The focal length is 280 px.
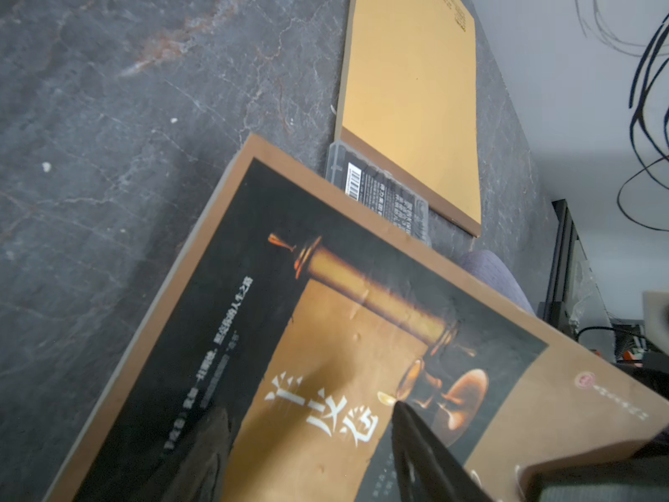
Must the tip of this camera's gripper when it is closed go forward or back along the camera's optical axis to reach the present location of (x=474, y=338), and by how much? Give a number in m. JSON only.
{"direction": "forward", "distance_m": 0.020}

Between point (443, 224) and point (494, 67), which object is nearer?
point (443, 224)

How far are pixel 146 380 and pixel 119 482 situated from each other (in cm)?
2.9

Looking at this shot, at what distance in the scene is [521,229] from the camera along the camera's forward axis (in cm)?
36.2

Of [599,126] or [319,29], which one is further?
[599,126]

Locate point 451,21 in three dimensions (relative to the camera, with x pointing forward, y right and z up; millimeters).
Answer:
(307, 121, 224)

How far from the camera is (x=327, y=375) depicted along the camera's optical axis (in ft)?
0.323

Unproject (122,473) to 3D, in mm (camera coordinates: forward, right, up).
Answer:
(77, -63, -62)

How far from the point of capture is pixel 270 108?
14.7cm

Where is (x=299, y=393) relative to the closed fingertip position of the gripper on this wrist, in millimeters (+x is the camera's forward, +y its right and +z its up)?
(1, -4, 5)

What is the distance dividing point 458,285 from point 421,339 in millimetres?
24

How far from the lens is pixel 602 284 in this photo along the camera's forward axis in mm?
555

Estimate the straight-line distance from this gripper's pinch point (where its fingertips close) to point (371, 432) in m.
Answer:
0.027

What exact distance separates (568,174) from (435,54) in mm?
355

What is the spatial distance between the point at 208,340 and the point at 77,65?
104 millimetres

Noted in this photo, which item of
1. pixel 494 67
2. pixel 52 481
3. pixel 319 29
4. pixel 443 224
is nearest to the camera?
pixel 52 481

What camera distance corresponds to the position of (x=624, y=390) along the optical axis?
138 mm

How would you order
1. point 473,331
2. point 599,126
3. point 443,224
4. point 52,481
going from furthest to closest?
1. point 599,126
2. point 443,224
3. point 473,331
4. point 52,481

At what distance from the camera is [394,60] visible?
22.4 cm

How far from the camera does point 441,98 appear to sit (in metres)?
0.265

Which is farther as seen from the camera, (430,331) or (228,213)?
(430,331)

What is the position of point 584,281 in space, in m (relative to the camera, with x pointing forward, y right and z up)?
(0.506, 0.416, -0.048)

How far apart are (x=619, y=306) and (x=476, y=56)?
517mm

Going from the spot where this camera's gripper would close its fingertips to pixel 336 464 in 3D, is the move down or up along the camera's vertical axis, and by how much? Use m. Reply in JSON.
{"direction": "down", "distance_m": 0.022}

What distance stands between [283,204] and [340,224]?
20 mm

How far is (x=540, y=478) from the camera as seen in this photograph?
0.433ft

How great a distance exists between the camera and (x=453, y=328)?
0.112m
